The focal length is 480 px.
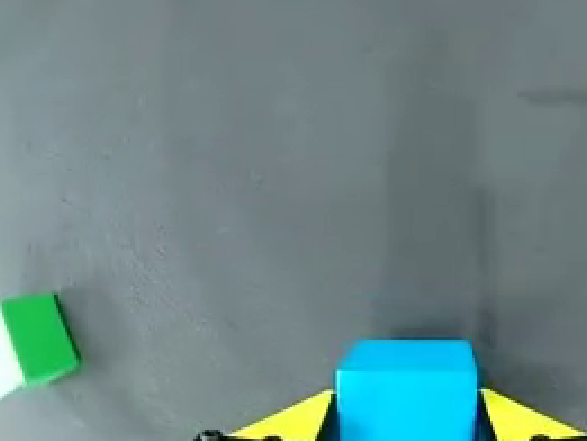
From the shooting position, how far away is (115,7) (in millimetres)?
165

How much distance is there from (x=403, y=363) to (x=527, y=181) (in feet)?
0.19

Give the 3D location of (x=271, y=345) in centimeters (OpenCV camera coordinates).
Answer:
(-0.8, 3.7, 13.8)

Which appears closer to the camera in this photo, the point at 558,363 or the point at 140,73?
the point at 558,363

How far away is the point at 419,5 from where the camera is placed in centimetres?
12.3

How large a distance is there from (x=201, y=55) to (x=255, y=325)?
8.7cm

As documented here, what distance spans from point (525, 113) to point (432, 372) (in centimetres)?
7.2

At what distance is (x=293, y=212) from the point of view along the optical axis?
136mm

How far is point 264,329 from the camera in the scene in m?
0.14

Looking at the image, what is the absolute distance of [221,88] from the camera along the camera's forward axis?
0.14 m

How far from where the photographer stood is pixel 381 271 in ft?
0.41

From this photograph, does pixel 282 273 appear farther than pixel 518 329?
Yes

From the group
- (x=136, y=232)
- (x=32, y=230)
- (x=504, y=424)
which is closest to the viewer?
(x=504, y=424)

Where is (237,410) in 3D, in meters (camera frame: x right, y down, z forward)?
(-0.020, 0.059, 0.143)

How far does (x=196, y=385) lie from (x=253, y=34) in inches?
4.42

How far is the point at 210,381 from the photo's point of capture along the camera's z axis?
0.481 feet

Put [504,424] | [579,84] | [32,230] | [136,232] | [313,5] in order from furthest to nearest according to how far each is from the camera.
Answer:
[32,230] > [136,232] > [313,5] > [579,84] > [504,424]

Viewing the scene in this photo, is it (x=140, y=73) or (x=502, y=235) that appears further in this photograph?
(x=140, y=73)

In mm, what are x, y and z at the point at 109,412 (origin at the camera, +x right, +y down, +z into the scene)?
(-76, 72, 165)

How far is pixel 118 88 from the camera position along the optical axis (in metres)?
0.16

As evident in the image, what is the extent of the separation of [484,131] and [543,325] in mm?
54

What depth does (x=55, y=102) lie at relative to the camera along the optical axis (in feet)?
0.57
